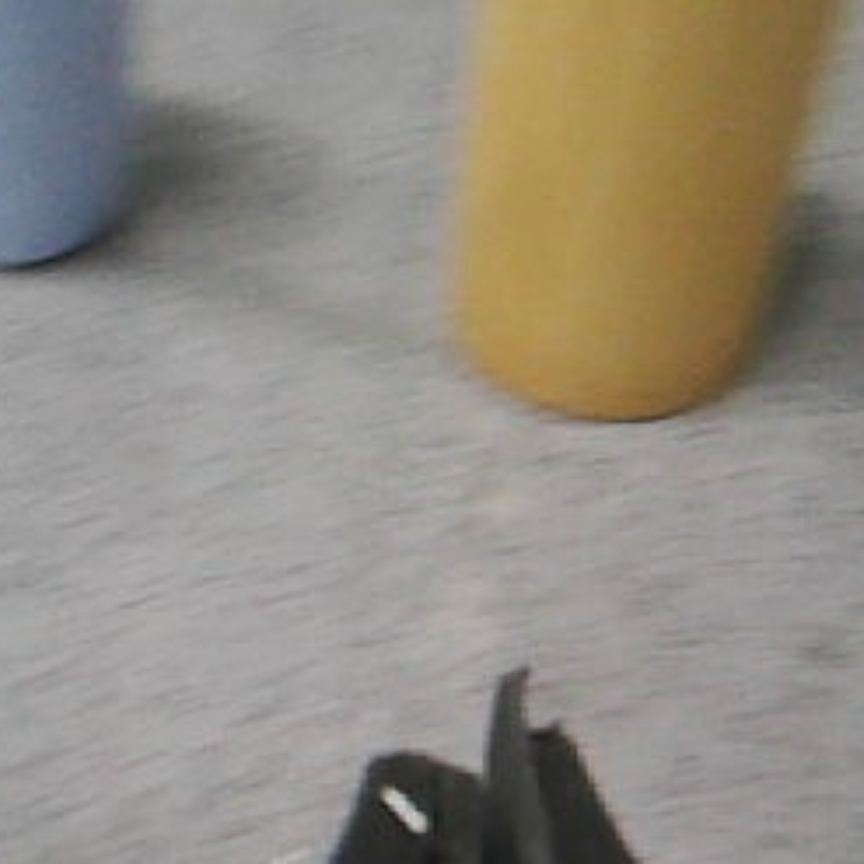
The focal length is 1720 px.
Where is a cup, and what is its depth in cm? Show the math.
Position in the image: (599, 211)
Edge pixels: (473, 72), (811, 101)
Span in the image = √((811 - 473)² + (101 - 72)²) = 339 px
Real span ≈ 7.4 cm
Distance from the camera = focal length × real span / span in the image = 1720 × 7.4 / 339 = 37.5 cm
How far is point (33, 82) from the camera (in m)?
0.406
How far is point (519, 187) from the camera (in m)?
0.385
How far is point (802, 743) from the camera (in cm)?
35.2
